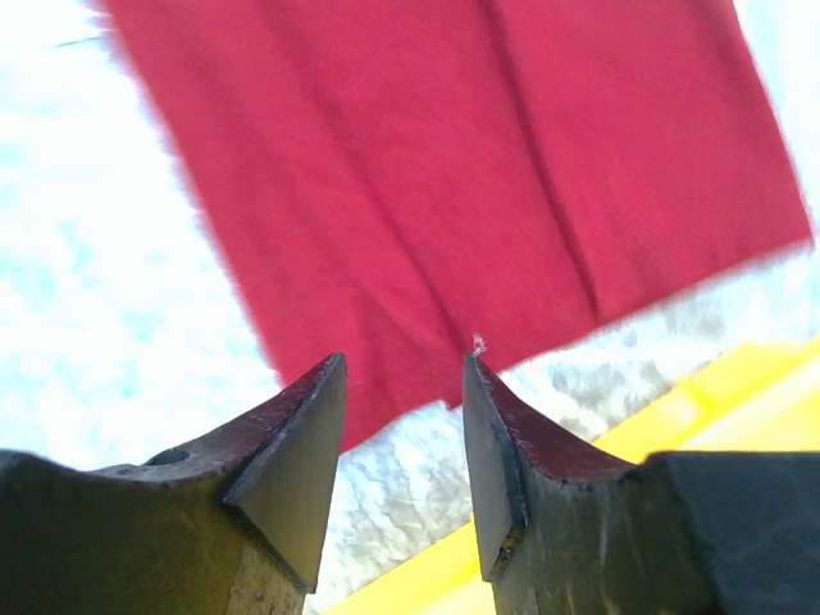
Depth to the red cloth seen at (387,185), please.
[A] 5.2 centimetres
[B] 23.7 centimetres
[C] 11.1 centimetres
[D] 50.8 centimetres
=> B
